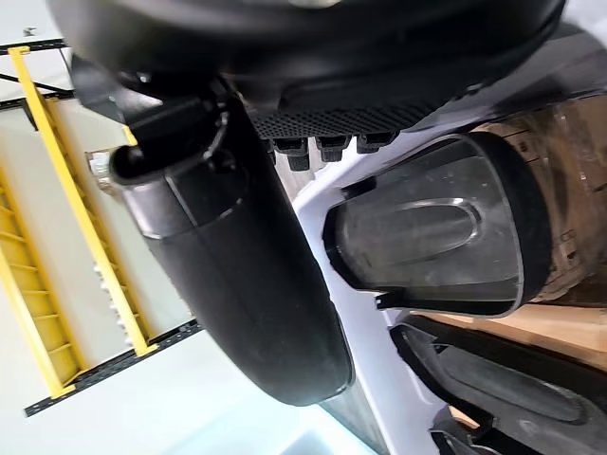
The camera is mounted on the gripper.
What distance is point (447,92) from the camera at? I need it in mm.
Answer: The camera is separated from point (447,92) by 63 millimeters.
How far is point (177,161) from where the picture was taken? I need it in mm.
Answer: From where the picture was taken, point (177,161) is about 60 millimeters away.
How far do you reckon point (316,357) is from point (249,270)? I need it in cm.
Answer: Straight-line distance, point (316,357) to point (249,270): 3.8 centimeters.
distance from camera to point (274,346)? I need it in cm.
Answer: Seen from the camera, point (274,346) lies at a depth of 8.2 centimeters.
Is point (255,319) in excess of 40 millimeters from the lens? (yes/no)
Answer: yes
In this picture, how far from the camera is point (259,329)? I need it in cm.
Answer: In this image, the depth of point (259,329) is roughly 7.8 centimeters.
